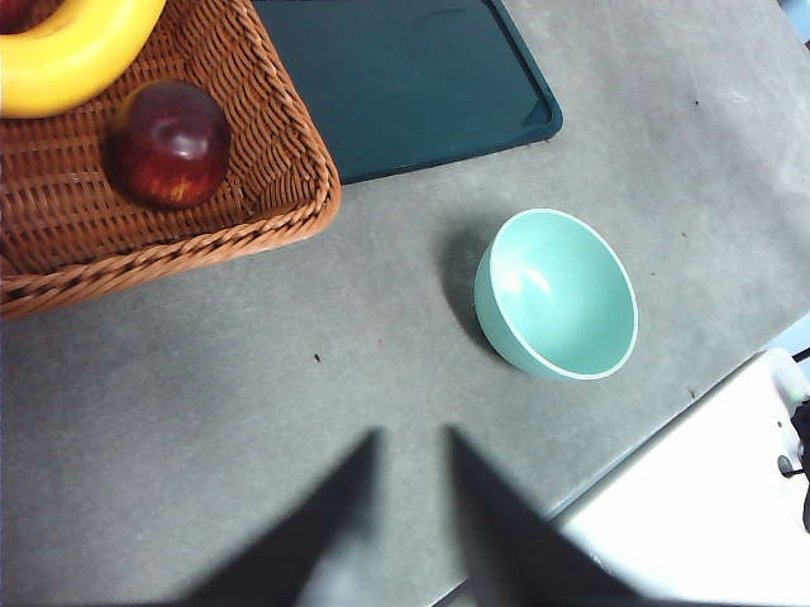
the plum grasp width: 60 mm
